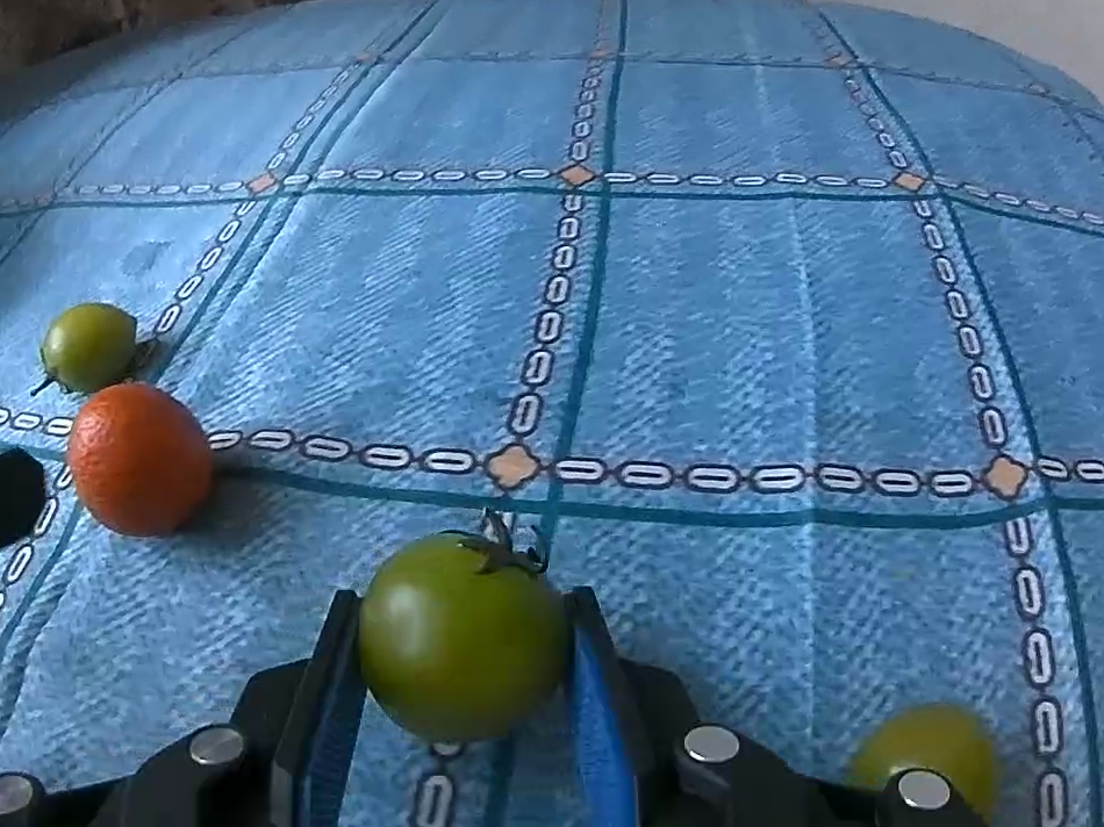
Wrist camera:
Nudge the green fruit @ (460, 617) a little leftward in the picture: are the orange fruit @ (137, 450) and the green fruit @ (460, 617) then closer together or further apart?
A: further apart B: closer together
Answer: B: closer together
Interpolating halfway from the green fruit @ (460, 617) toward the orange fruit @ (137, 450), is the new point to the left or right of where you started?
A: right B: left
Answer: B: left
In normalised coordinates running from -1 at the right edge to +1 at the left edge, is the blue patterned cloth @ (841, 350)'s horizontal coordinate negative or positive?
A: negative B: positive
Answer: A: negative
